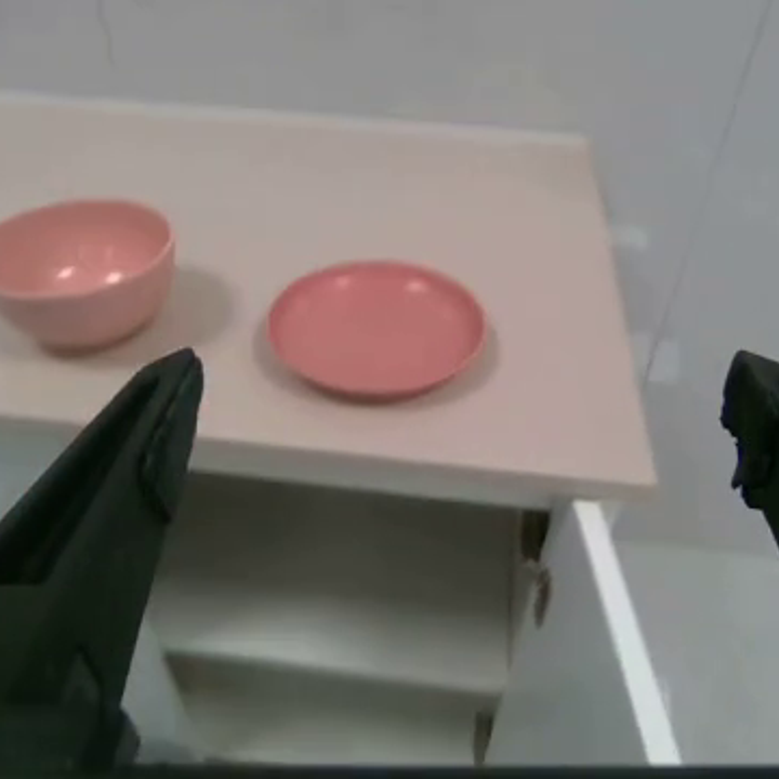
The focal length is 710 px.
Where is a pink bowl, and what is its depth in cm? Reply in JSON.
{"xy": [72, 271], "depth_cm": 58.0}
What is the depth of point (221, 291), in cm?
60.4
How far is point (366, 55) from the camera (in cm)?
87.3
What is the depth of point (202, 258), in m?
0.65
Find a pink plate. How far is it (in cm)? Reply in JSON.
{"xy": [377, 329], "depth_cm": 57.5}
